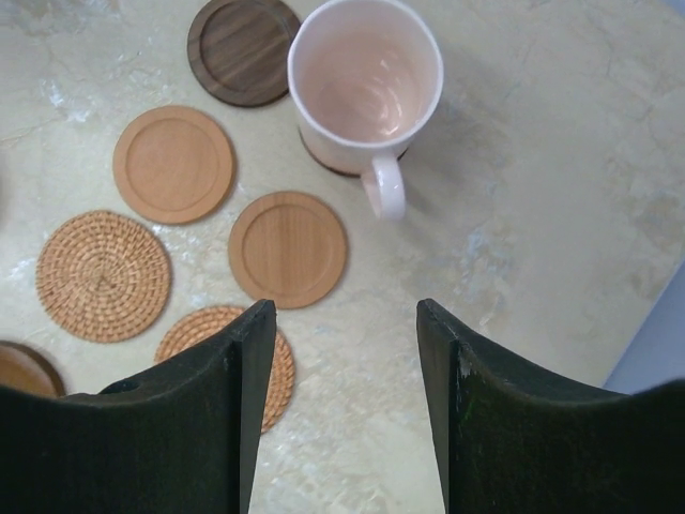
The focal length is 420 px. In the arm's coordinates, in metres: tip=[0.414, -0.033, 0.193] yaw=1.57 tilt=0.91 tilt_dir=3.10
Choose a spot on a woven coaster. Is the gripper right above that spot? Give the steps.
Woven coaster: pixel (103, 272)
Spot straight below the gripper: (335, 286)
Error right in the picture ≈ -0.176 m
Error up in the picture ≈ 0.011 m
Picture right, in the arm's axes = (cos(yaw), sin(yaw)) = (cos(1.57), sin(1.57)) = (0.001, 1.000)
Picture up, in the arm's axes = (-sin(yaw), cos(yaw)) = (-1.000, 0.001)
Move = error right × picture right + error up × picture up = -0.176 × (0.001, 1.000) + 0.011 × (-1.000, 0.001) = (-0.011, -0.176) m
New position = tip + move = (0.414, -0.033) + (-0.011, -0.176) = (0.403, -0.209) m
Length of the move = √((-0.011)² + (-0.176)²) = 0.176 m
Lined up (within 0.02 m)? 0.176 ≥ 0.02, so no
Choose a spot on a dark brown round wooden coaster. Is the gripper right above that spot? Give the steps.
Dark brown round wooden coaster: pixel (239, 38)
Spot straight below the gripper: (335, 286)
Error right in the picture ≈ -0.074 m
Error up in the picture ≈ 0.190 m
Picture right, in the arm's axes = (cos(yaw), sin(yaw)) = (cos(1.57), sin(1.57)) = (0.001, 1.000)
Picture up, in the arm's axes = (-sin(yaw), cos(yaw)) = (-1.000, 0.001)
Move = error right × picture right + error up × picture up = -0.074 × (0.001, 1.000) + 0.190 × (-1.000, 0.001) = (-0.190, -0.074) m
New position = tip + move = (0.414, -0.033) + (-0.190, -0.074) = (0.224, -0.107) m
Length of the move = √((-0.190)² + (-0.074)²) = 0.204 m
Lined up (within 0.02 m)? 0.204 ≥ 0.02, so no
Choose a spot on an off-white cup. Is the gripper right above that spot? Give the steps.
Off-white cup: pixel (365, 61)
Spot straight below the gripper: (335, 286)
Error right in the picture ≈ 0.020 m
Error up in the picture ≈ 0.160 m
Picture right, in the arm's axes = (cos(yaw), sin(yaw)) = (cos(1.57), sin(1.57)) = (0.001, 1.000)
Picture up, in the arm's axes = (-sin(yaw), cos(yaw)) = (-1.000, 0.001)
Move = error right × picture right + error up × picture up = 0.020 × (0.001, 1.000) + 0.160 × (-1.000, 0.001) = (-0.160, 0.020) m
New position = tip + move = (0.414, -0.033) + (-0.160, 0.020) = (0.254, -0.013) m
Length of the move = √((-0.160)² + 0.020²) = 0.161 m
Lined up (within 0.02 m)? 0.161 ≥ 0.02, so no
